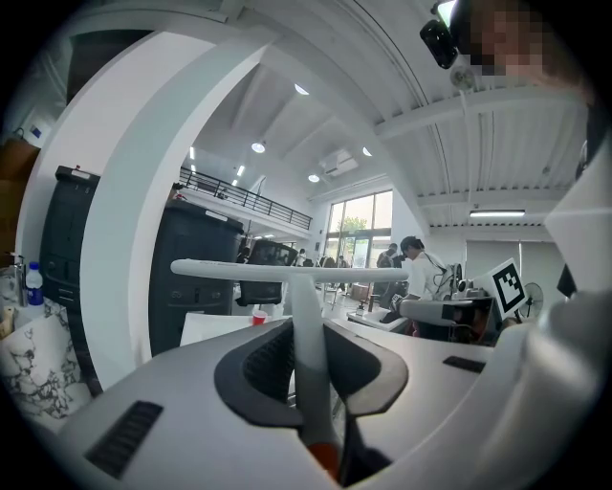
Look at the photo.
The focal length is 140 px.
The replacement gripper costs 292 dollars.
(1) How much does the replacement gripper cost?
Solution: The replacement gripper costs 292 dollars.
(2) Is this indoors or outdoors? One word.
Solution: Indoors
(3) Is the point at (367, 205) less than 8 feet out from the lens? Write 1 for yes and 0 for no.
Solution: 0
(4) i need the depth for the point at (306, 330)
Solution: 0.3 feet
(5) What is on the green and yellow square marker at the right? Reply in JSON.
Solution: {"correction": "The square marker at the right is black and white, not green and yellow.", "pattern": "a blocky black and white pattern"}
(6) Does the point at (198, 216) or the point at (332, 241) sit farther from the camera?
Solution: The point at (332, 241)
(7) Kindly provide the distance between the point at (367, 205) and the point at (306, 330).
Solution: 20.4 feet
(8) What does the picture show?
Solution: A fisheye view from a gripper holding a pale T-shaped object in a large, bright indoor space with people in the background.
